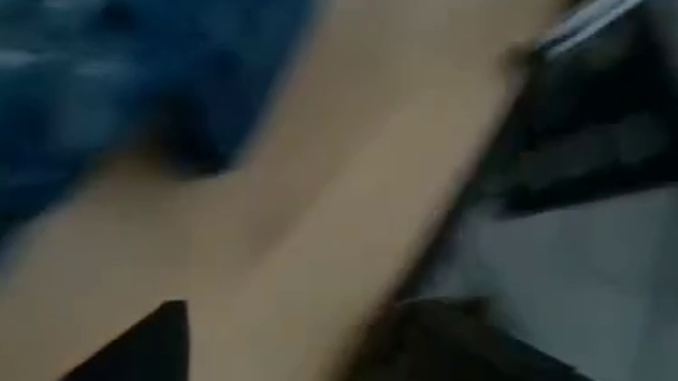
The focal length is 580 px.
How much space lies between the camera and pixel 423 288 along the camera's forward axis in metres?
0.275

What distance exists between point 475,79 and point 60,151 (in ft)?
0.850

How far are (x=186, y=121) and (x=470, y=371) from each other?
5.41 inches

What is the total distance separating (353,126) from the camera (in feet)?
0.882

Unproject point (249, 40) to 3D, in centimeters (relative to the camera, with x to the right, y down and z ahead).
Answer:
(-3.1, -5.1, 19.9)

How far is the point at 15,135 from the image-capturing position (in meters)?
0.141

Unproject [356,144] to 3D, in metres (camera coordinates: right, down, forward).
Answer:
(0.007, -0.020, 0.268)

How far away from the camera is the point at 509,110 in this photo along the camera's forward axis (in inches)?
14.62

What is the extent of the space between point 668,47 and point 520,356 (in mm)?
564

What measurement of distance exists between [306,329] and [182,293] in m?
0.055

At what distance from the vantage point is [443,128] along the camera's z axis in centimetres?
31.9

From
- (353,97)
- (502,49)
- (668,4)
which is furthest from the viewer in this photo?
(668,4)

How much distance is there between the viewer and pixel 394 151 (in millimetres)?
285

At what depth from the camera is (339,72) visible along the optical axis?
0.271 meters

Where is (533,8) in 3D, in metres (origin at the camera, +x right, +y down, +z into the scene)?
(0.130, -0.124, 0.427)

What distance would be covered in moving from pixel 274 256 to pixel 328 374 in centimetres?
5.1

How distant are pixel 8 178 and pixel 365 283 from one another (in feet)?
0.501

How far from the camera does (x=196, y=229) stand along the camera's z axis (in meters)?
0.198

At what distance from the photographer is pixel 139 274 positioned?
179 millimetres

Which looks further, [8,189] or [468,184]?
[468,184]

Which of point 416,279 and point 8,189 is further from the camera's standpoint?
point 416,279

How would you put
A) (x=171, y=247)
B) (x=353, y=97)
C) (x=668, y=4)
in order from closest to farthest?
(x=171, y=247)
(x=353, y=97)
(x=668, y=4)

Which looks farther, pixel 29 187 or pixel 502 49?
pixel 502 49
